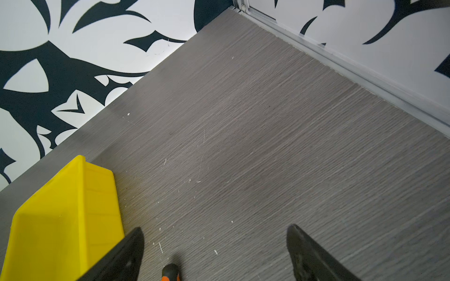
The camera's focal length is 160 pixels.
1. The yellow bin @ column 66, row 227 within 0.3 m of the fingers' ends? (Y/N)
N.
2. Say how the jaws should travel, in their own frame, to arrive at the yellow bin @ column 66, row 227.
0.322 m to the left; 0.220 m down; 0.161 m forward.
